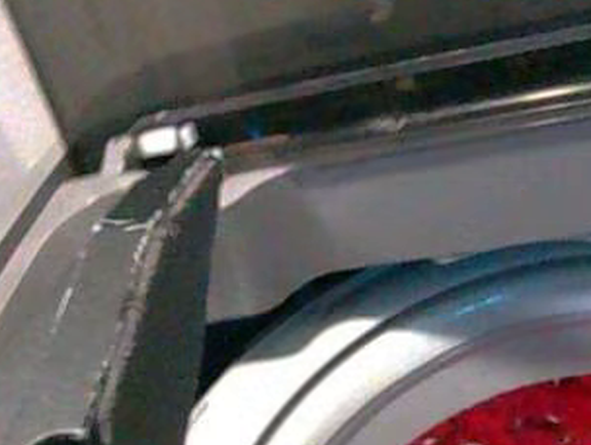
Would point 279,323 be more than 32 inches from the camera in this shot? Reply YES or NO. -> NO
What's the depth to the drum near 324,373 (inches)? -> 16.9
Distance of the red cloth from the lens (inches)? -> 22.2
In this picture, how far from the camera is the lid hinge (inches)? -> 14.6
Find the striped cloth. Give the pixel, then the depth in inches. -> not in this picture
